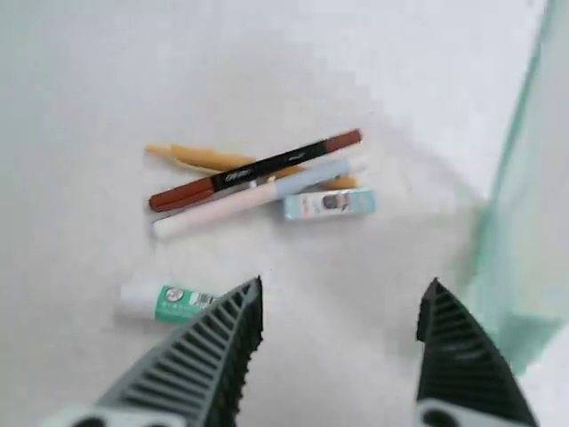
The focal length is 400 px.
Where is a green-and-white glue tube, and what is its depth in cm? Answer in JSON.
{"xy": [169, 302], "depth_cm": 21.2}
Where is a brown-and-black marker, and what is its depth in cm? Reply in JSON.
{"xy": [190, 193], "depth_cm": 23.3}
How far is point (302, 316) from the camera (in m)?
0.24
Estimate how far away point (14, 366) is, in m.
0.21
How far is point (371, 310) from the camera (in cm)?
24.3
